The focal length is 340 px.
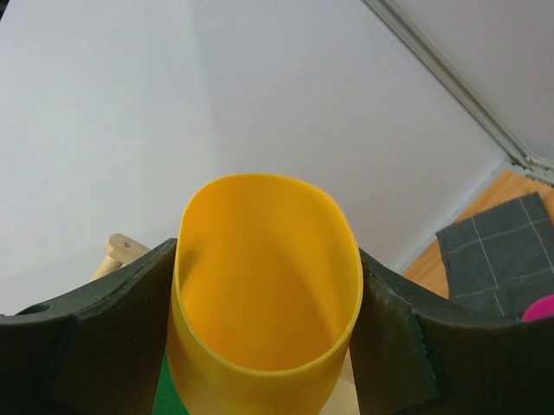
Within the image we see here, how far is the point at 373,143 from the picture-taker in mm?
709

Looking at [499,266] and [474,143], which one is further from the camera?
[474,143]

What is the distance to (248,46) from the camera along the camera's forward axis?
613 millimetres

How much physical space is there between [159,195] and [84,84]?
24.6cm

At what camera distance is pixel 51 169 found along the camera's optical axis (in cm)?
65.3

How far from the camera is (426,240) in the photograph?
80.7cm

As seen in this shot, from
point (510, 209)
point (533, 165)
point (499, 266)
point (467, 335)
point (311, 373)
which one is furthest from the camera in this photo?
point (533, 165)

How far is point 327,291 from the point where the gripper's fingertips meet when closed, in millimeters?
36

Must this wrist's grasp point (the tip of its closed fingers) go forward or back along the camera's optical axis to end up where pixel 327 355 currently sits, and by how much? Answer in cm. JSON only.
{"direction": "back", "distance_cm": 5.3}

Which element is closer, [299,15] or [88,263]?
[299,15]

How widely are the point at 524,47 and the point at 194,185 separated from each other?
0.588 meters

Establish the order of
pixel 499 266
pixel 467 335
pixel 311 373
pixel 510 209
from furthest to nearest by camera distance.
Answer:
pixel 510 209 > pixel 499 266 > pixel 311 373 > pixel 467 335

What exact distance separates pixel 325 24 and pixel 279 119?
190 mm

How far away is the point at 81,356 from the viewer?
0.236ft

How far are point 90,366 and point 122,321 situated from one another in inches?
0.65

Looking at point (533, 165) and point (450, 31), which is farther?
point (533, 165)

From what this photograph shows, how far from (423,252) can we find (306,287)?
706mm

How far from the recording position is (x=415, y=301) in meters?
0.082

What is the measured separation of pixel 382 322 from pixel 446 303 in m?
0.018

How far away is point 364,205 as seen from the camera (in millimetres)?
763

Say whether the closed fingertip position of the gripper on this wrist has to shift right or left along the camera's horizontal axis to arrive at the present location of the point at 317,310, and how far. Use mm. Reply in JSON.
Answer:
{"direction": "right", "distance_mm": 26}

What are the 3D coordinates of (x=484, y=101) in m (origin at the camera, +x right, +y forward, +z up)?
(0.416, 0.661, 0.206)

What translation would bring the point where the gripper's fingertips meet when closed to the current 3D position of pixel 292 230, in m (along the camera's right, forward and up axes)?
(0.015, 0.007, 0.008)

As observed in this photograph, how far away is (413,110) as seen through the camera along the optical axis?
691 millimetres

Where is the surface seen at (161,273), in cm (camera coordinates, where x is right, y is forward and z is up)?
(-4.0, 11.9, -2.4)

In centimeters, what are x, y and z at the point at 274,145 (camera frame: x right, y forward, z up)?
(0.1, 68.8, 12.1)

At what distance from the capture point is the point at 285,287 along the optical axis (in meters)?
0.166
